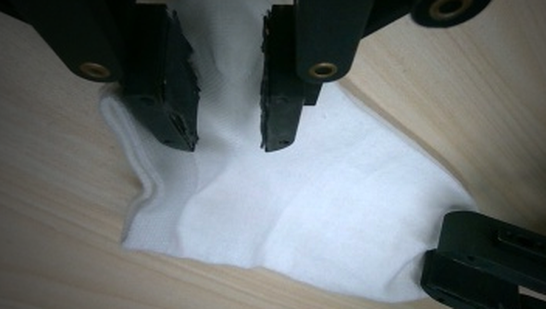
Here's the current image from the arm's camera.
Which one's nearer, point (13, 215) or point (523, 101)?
That's point (13, 215).
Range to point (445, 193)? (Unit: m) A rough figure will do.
Approximately 0.16 meters.
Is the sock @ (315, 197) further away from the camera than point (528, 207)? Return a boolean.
false
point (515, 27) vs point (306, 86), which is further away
Farther: point (515, 27)
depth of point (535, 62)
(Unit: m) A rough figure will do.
Somewhere near 0.14 meters.
